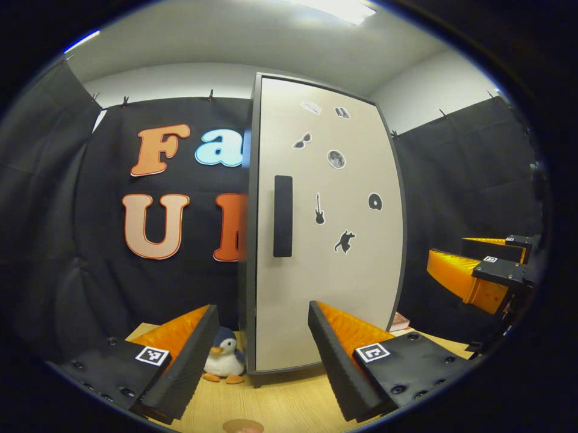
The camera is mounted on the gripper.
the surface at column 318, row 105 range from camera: 15.6 in.
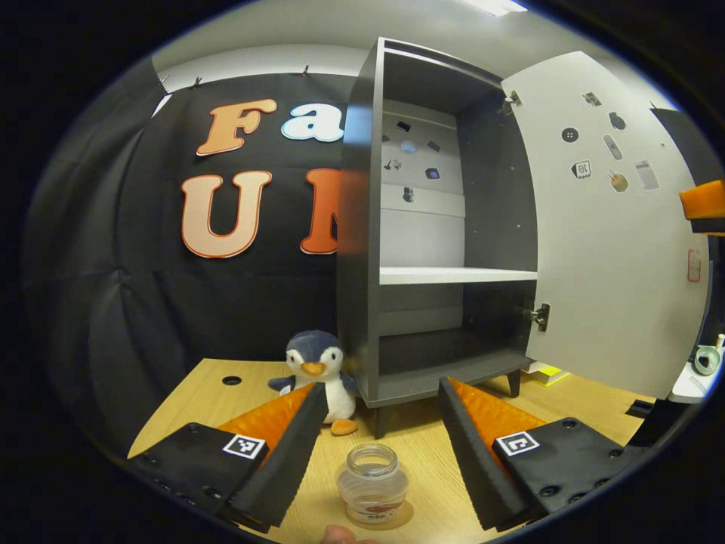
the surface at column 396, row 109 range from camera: 23.1 in.
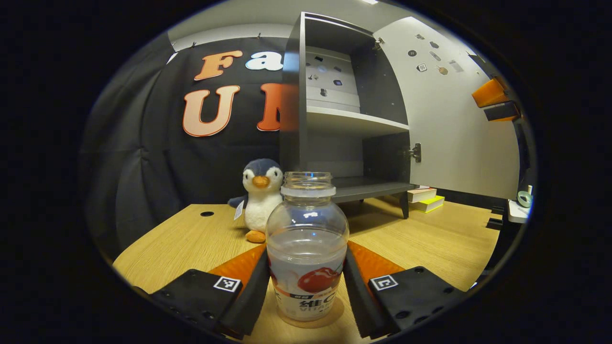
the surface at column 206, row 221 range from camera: 16.7 in.
